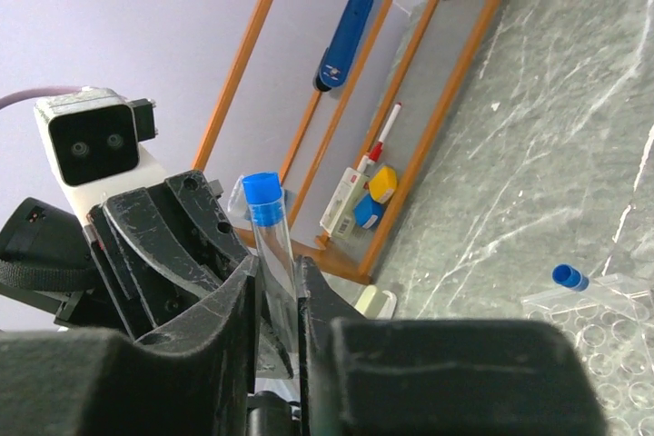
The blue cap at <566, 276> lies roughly 19.6 cm from the fingertips.
